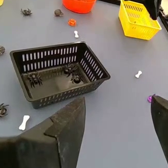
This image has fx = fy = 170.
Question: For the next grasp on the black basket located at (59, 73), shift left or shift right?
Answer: Left

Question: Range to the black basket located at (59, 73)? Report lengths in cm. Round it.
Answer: 36 cm

